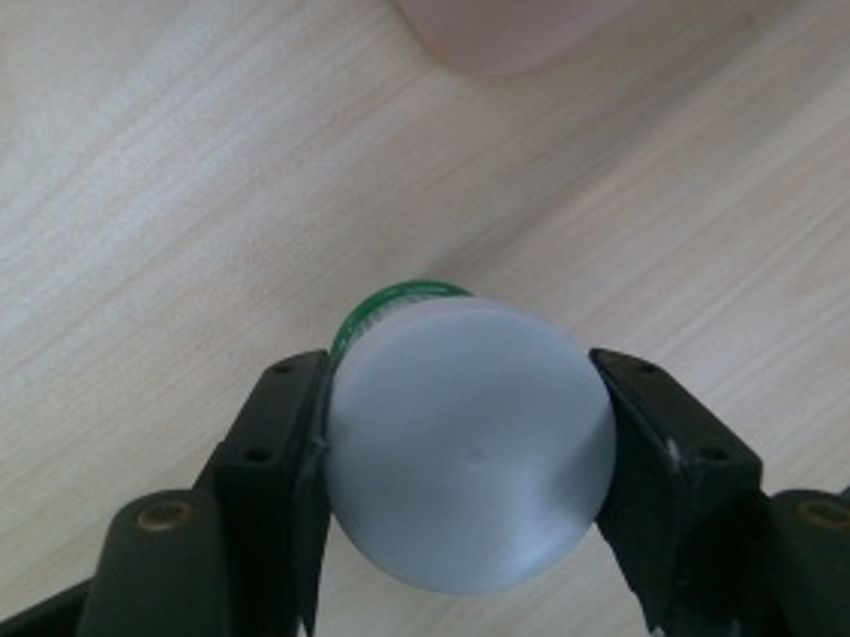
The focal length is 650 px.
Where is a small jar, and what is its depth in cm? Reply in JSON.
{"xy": [467, 437], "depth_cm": 8.4}
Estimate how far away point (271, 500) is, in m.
0.072
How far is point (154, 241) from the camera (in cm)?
16.6
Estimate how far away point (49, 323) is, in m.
0.165
